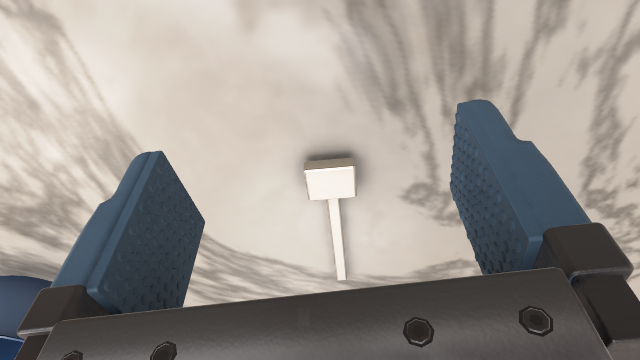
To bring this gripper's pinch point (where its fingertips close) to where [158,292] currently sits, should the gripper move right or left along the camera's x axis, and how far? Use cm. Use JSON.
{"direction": "left", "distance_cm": 4.6}

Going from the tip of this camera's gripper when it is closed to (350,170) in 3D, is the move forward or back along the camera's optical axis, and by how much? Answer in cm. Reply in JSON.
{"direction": "forward", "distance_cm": 10.8}

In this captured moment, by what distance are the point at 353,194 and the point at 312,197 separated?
0.03m

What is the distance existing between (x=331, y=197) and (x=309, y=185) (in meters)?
0.02

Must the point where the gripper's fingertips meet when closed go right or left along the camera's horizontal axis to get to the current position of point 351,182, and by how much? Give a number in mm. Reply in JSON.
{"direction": "right", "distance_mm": 23}

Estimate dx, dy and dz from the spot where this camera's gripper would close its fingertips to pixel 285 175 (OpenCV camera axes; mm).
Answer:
(-22, 0, 128)

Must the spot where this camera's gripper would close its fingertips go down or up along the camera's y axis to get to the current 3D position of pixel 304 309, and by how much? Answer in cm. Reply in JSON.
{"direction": "down", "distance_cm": 2.6}

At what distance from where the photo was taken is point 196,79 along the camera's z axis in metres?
0.21

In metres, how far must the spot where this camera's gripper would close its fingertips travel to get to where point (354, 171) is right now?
0.11

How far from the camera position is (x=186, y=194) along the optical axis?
136 mm

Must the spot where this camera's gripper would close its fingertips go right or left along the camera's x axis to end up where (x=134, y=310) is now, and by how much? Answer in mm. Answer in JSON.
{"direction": "left", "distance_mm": 46}

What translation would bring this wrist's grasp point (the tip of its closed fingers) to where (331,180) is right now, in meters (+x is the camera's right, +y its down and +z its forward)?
(0.010, 0.004, 0.114)

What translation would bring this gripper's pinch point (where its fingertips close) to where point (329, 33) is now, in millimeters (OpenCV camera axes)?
(7, -72, 60)

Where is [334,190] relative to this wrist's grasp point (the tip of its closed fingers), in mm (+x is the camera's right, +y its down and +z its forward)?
(12, 11, 121)

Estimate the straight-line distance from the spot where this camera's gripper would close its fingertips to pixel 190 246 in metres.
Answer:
0.05

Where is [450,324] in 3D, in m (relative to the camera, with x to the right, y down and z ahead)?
(0.021, 0.023, 0.059)

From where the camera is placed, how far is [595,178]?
266 millimetres

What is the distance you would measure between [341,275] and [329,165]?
13.8 centimetres

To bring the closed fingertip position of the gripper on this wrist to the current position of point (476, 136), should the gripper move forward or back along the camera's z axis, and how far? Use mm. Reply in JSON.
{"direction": "back", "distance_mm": 31}

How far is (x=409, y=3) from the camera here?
0.18m
